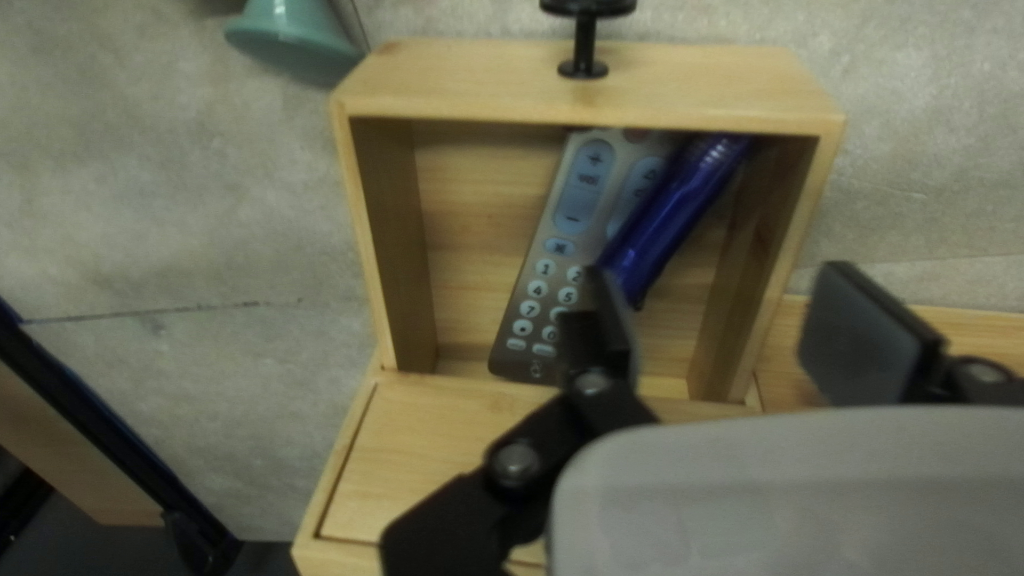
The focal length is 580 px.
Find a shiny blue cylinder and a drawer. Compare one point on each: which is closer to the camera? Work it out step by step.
Shiny blue cylinder: at (684, 213), depth ≈ 21.0 cm
Drawer: at (588, 92), depth ≈ 18.0 cm
Compare the depths: 18.0 < 21.0
Closer to the camera: drawer
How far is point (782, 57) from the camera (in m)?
0.206
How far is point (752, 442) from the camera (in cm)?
7.9
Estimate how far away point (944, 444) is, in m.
0.077
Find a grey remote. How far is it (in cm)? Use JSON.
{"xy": [549, 268], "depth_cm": 24.9}
